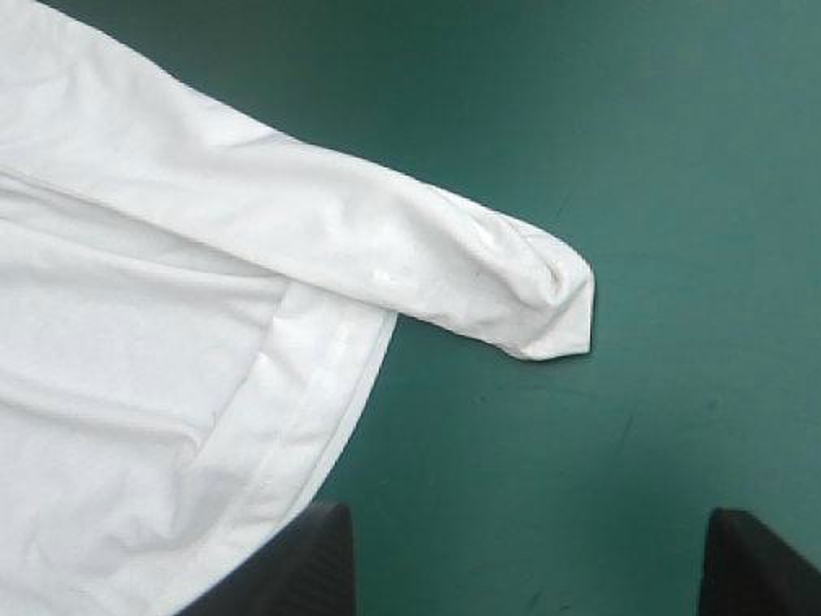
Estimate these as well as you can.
Ignoring sideways offset, the stitched hem near [299, 439] is ahead of the fingertips along the approach axis by 23 cm.
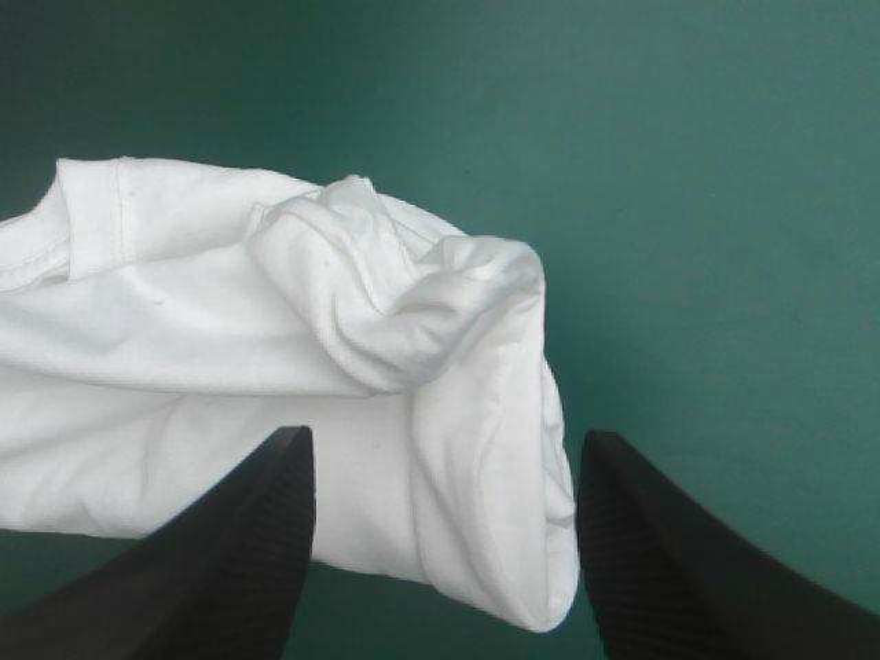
Ignoring sideways offset, the shirt near [206, 315] is ahead of the fingertips along the approach axis by 8 cm.
